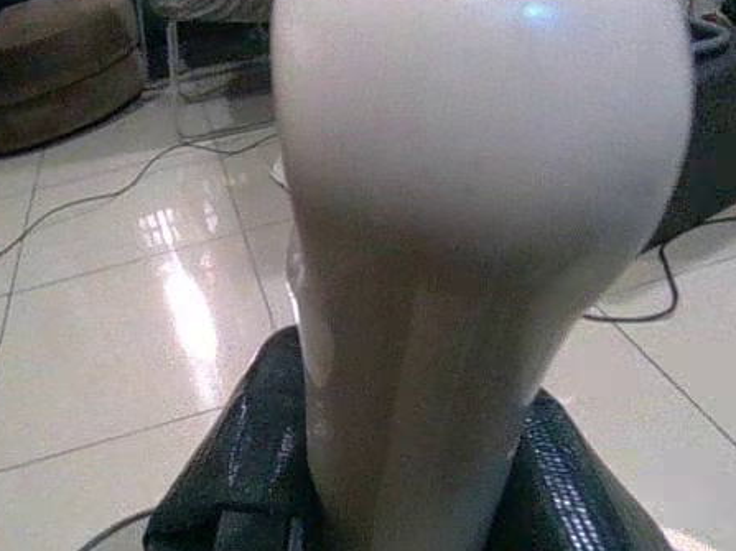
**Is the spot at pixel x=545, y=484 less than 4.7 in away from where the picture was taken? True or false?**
true

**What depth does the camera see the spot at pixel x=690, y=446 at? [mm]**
about 891 mm

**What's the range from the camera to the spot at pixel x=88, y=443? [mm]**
about 1001 mm

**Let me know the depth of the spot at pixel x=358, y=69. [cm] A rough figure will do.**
about 6 cm

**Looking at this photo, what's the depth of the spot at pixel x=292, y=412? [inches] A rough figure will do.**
about 3 in

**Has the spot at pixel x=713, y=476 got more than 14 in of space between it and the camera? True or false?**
true

